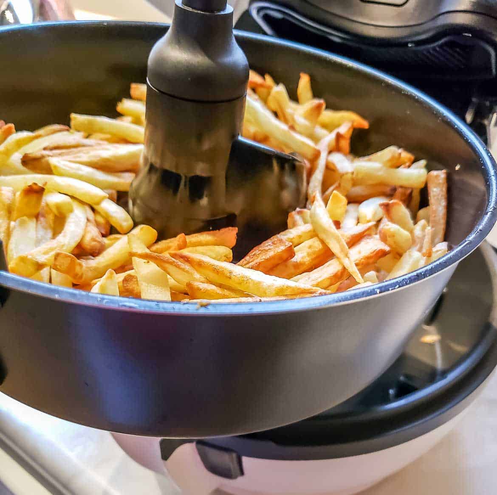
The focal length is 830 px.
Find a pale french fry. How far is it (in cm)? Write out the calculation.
Pixel: (243, 277)
Endpoints: (173, 255), (321, 293)
Span in pixels = √((321 - 173)² + (293 - 255)²) = 153 px
True span ≈ 7.0 cm
Distance from the camera = focal length × true span / span in pixels = 830 × 7.0 / 153 = 38.0 cm
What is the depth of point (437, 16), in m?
0.501
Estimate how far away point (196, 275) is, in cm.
38.4
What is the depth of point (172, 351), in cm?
33.1
